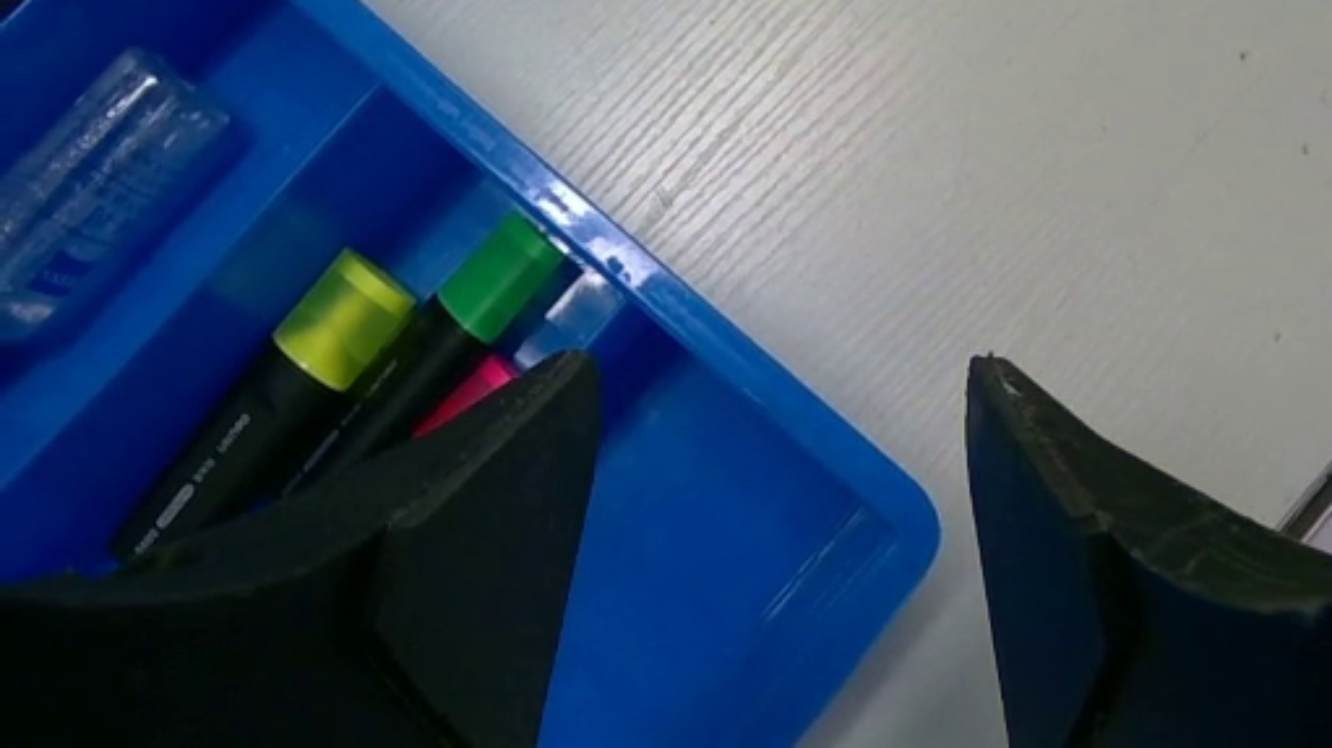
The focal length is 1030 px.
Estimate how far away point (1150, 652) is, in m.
0.066
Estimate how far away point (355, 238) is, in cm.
29.0
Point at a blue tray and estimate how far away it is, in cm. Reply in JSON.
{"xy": [757, 540], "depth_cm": 29.7}
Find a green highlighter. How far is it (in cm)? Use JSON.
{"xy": [454, 329], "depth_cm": 28.2}
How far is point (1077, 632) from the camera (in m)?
0.084
